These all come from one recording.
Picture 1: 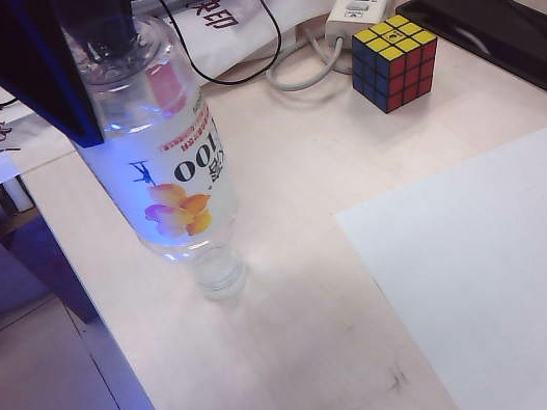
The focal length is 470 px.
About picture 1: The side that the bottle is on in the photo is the left.
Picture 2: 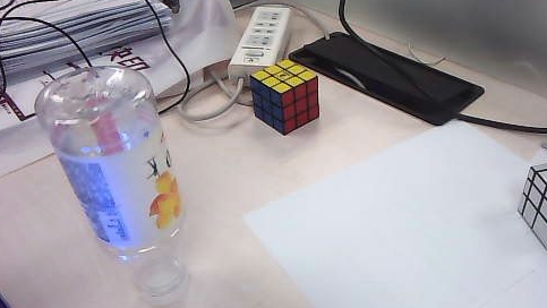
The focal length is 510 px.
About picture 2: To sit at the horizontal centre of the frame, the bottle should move right.
